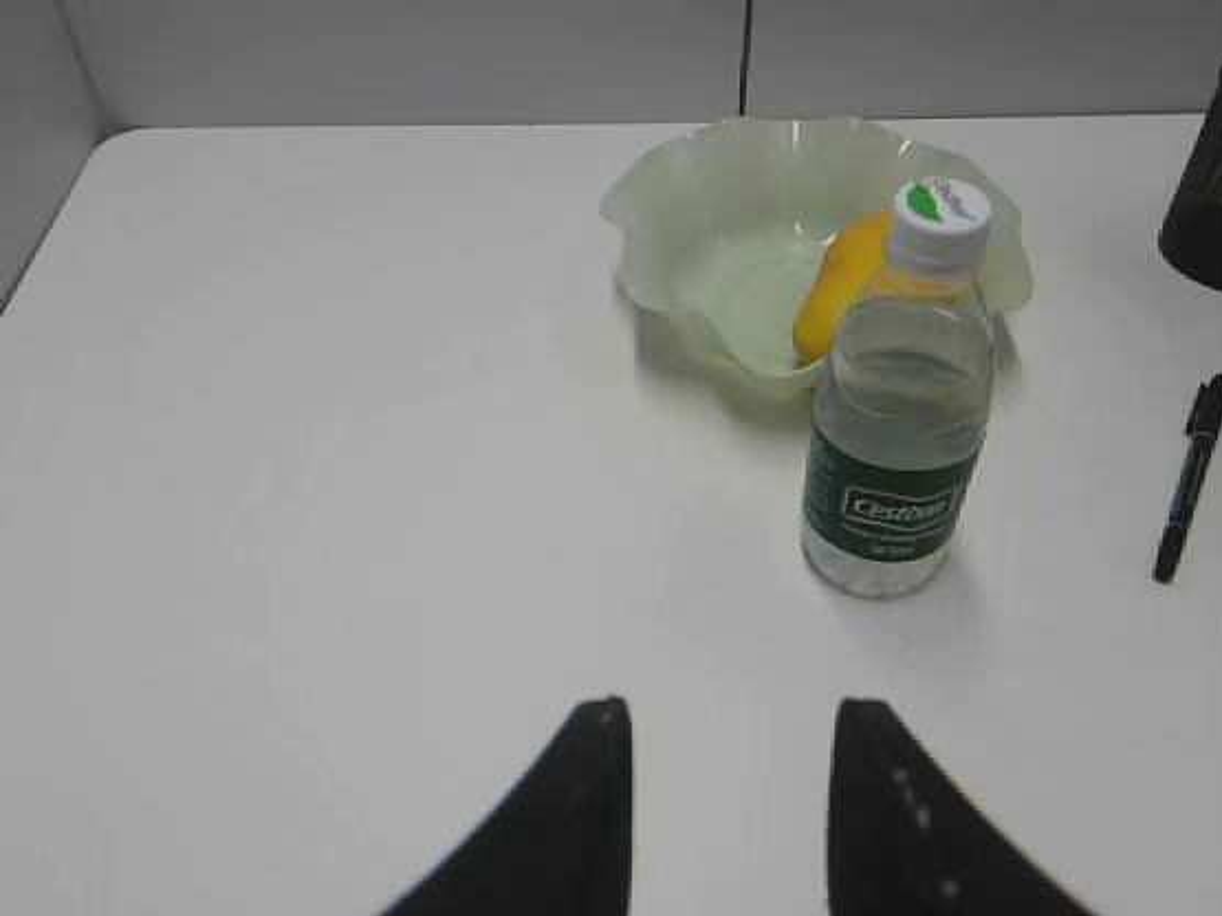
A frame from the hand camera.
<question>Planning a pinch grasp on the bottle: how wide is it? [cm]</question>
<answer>About 5.8 cm.</answer>
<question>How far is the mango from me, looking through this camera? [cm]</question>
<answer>About 52.6 cm.</answer>
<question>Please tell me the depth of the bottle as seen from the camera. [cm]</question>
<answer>About 36.2 cm.</answer>
